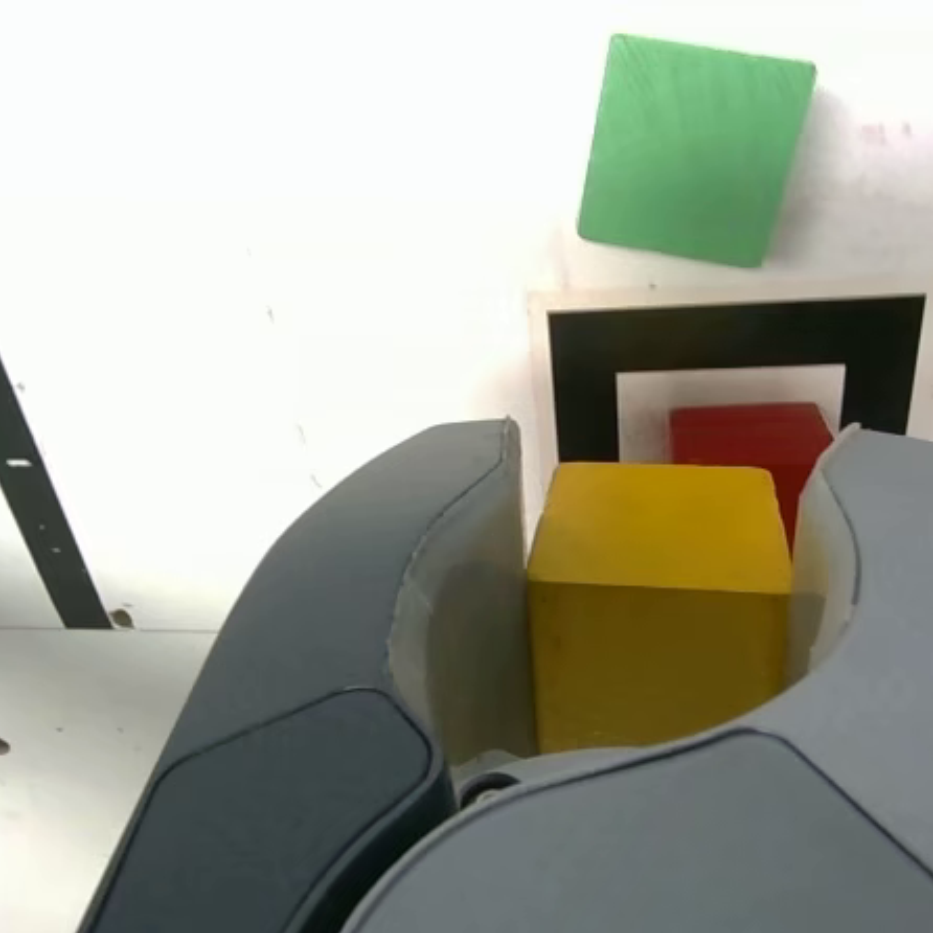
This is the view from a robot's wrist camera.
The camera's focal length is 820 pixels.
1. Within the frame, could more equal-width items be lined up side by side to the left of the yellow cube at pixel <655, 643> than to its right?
yes
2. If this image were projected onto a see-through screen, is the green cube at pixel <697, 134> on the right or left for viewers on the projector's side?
right
